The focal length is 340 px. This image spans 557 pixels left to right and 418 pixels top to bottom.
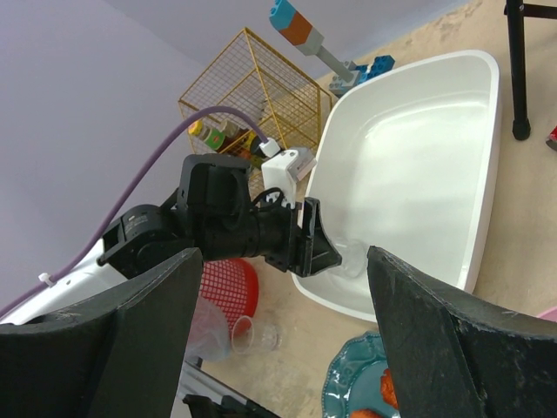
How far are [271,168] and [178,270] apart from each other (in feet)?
1.001

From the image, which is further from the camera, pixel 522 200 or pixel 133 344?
pixel 522 200

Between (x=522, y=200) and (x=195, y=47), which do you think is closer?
(x=522, y=200)

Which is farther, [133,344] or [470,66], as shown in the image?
[470,66]

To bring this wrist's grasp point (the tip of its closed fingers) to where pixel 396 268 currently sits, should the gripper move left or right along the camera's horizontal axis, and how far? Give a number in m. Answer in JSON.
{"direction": "right", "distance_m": 0.038}

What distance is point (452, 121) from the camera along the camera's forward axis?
49.7cm

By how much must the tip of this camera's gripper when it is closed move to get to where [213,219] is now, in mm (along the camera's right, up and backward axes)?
(-75, 12, -215)

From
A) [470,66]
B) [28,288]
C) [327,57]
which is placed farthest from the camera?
[28,288]

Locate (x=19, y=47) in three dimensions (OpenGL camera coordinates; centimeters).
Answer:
(-51.6, 32.4, -65.7)

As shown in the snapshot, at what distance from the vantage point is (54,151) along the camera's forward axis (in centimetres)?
68.1

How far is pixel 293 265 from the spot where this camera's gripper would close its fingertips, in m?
0.285

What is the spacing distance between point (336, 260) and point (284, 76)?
54.8cm

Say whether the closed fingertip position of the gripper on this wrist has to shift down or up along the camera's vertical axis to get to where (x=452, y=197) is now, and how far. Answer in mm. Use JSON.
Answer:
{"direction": "up", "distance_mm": 41}

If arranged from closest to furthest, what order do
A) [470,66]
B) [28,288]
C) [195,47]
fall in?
[470,66]
[28,288]
[195,47]

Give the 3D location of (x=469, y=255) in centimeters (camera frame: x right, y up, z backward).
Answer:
(18.7, -4.2, -34.5)

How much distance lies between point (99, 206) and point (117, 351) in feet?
2.442

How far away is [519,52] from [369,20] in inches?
15.48

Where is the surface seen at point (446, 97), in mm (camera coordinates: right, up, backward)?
(238, 173, -504)

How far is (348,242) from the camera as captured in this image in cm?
52.0

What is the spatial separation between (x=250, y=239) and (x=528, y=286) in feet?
1.011

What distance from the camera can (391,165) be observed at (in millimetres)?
557

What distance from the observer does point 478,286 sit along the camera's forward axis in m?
0.403

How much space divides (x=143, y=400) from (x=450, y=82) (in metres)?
0.525

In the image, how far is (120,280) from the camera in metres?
0.331

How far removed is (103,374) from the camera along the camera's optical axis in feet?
0.234

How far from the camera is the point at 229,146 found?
2.212 ft

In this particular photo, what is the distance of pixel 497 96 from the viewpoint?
0.376 meters
